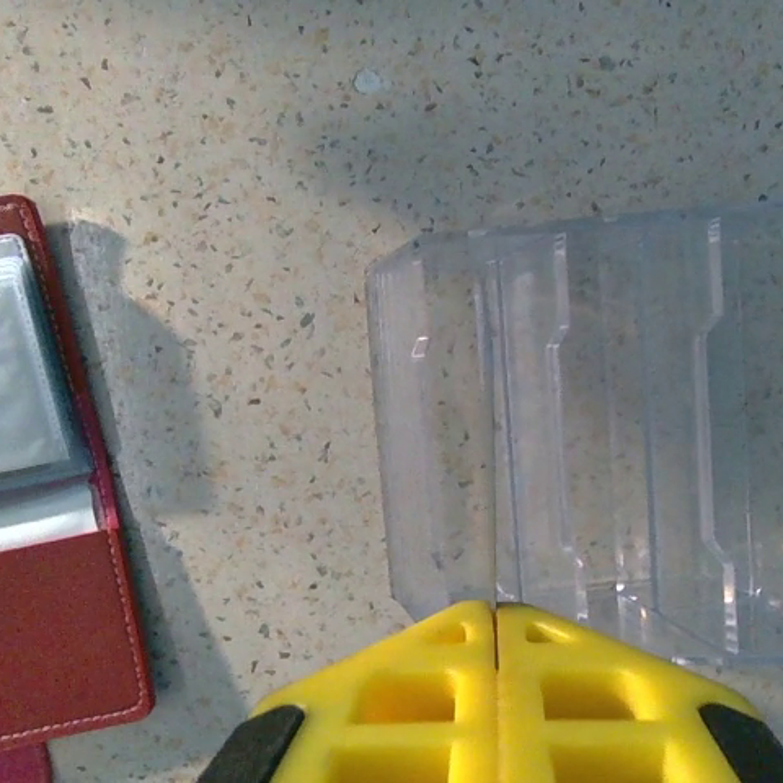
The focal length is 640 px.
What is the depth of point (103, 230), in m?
0.188
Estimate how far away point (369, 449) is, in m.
0.195
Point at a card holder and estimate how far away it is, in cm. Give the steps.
Pixel: (56, 667)
Endpoints: (58, 281), (58, 736)
Size in the image = 736 - 281 = 455 px
True size ≈ 13.5 cm
Distance from the camera = focal length · true size / size in the image = 640 · 13.5 / 455 = 19.0 cm
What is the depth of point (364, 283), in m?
0.192
